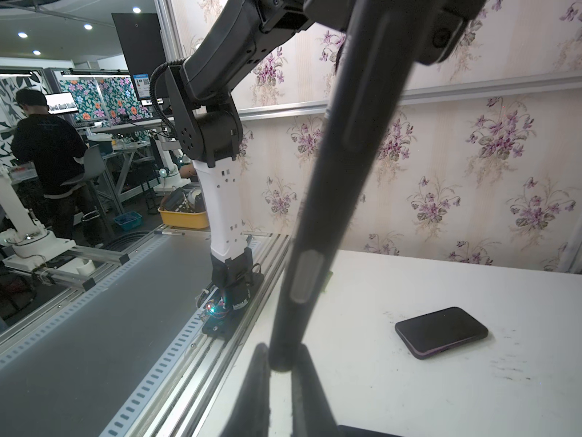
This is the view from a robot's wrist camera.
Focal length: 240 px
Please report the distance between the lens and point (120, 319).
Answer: 571 millimeters
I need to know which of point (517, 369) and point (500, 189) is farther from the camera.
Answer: Point (500, 189)
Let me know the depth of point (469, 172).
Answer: 634 millimeters
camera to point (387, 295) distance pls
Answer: 585 millimeters
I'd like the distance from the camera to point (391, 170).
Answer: 683 millimeters
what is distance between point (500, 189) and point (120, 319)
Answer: 971 millimeters
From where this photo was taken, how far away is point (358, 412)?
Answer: 380 millimeters
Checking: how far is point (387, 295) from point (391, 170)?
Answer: 309 millimeters
